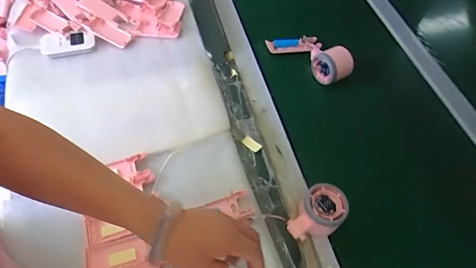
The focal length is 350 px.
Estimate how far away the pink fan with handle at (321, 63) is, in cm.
66.1
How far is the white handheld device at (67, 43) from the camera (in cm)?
66.1
